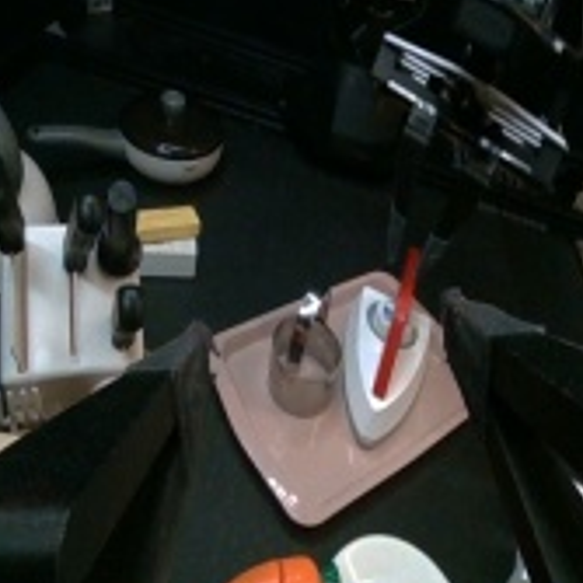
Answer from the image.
### Is the surface at (256, 518) less than 30 cm from the camera?
no

### Give me the range from the camera to the surface at (232, 549). Answer in a sentence.
The surface at (232, 549) appears at a camera distance of 39.1 cm.

### Report the depth value at the surface at (151, 5). Answer in a sentence.
The distance between the lens and the surface at (151, 5) is 87.5 cm.

### Say how much deeper the surface at (322, 542) sits than the surface at (36, 389). Answer in a sentence.
From the viewpoint, the surface at (322, 542) is farther than the surface at (36, 389) by approximately 8.7 cm.

### The surface at (493, 137) — depth? Answer in a sentence.
The surface at (493, 137) has a depth from the camera of 34.4 cm.

### Find the depth of the surface at (403, 64). Answer in a sentence.
The camera is separated from the surface at (403, 64) by 34.3 cm.

### Taking depth into account, what's the distance between the surface at (151, 5) and the surface at (322, 542)? Answer in a sentence.
The straight-line distance between the surface at (151, 5) and the surface at (322, 542) is 71.9 cm.

